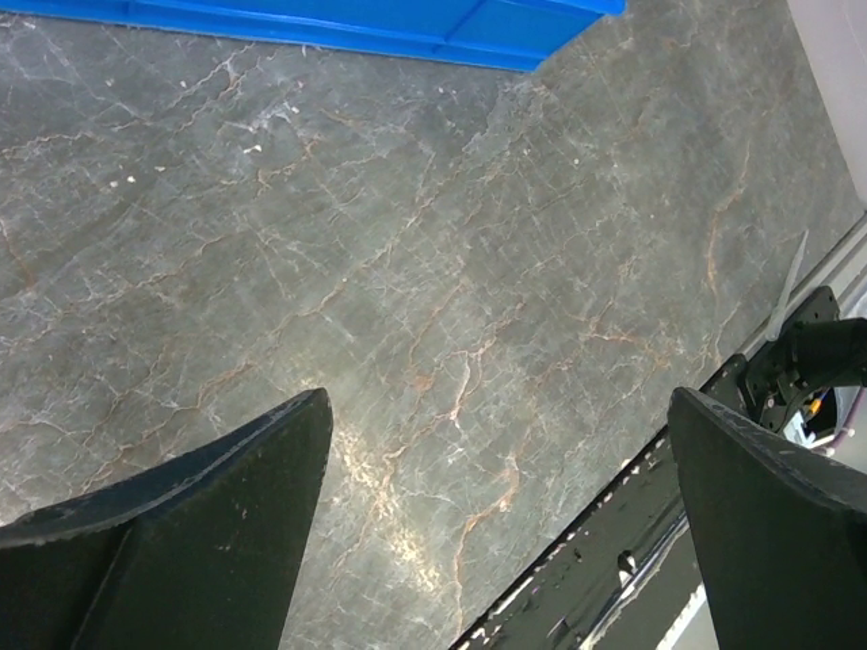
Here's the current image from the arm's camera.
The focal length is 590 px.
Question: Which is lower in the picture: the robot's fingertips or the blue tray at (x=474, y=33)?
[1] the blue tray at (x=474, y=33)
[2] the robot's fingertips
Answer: 2

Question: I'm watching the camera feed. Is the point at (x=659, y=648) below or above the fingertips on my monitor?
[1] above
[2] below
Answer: 2

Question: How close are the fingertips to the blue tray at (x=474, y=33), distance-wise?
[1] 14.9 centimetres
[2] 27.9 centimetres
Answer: 2

